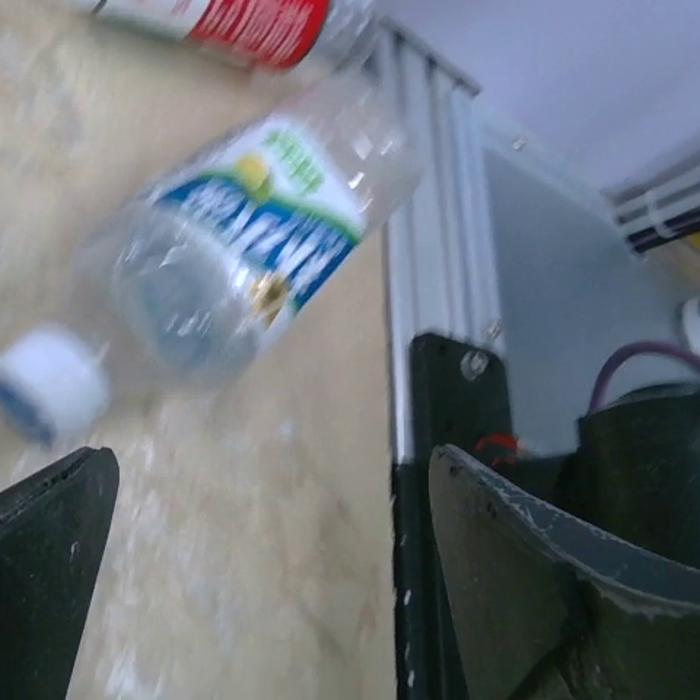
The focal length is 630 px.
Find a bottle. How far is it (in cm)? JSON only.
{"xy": [218, 251], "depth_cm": 18.4}
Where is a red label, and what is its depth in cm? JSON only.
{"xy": [264, 29], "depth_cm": 26.4}
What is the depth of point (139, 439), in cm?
22.3
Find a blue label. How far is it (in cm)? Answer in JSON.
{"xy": [286, 236], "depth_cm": 20.5}
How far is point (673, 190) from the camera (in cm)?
50.8
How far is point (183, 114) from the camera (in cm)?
27.4
